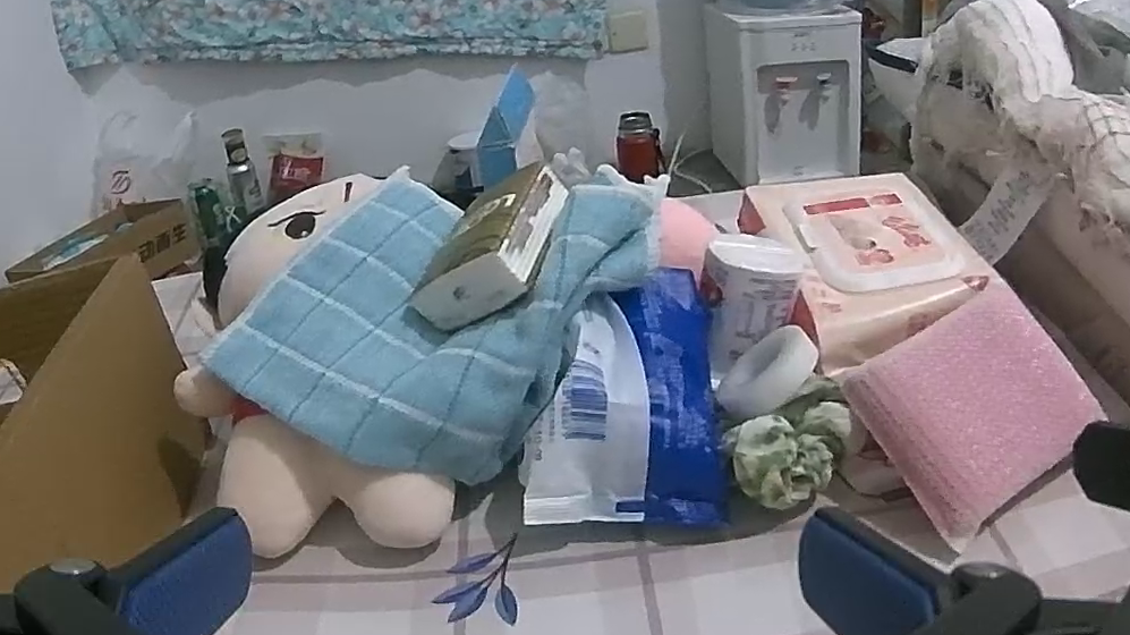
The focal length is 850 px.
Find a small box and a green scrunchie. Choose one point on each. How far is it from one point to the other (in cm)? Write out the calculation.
Small box: pixel (496, 242), depth ≈ 34.4 cm
Green scrunchie: pixel (786, 448), depth ≈ 32.5 cm
Offset in the image plane ≈ 14.2 cm
Depth offset = 34.4 - 32.5 = 1.9 cm
Straight-line distance = √(offset in the image plane² + depth offset²) = √(14.2² + 1.9²) = 14.3 cm
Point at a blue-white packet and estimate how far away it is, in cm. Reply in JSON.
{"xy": [633, 406], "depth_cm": 33.2}
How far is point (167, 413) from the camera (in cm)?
40.3
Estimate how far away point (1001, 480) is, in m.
0.301
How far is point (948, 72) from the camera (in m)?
0.511
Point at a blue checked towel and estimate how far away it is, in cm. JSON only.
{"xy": [383, 361], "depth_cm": 35.2}
